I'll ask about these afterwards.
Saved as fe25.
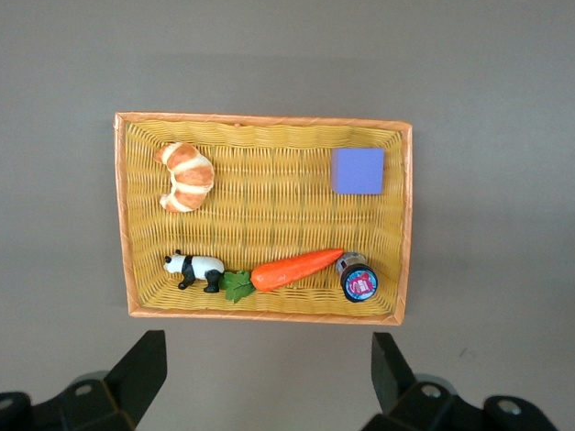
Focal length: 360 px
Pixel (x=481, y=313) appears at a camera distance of 56.8 cm.
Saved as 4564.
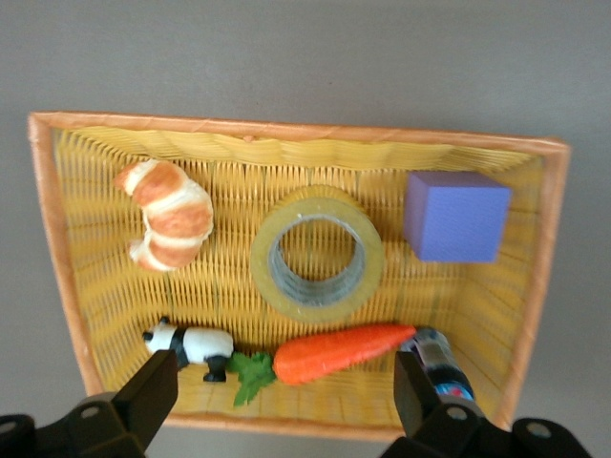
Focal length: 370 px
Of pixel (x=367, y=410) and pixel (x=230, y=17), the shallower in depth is pixel (x=230, y=17).
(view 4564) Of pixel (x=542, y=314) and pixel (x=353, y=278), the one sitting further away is pixel (x=542, y=314).
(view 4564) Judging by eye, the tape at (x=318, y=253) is 35.9 cm from the camera.
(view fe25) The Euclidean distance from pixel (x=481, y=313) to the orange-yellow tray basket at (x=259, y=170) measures 42.4 cm.
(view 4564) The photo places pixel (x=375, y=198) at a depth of 34.1 cm.
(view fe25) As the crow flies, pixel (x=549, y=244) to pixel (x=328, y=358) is 39.5 cm.
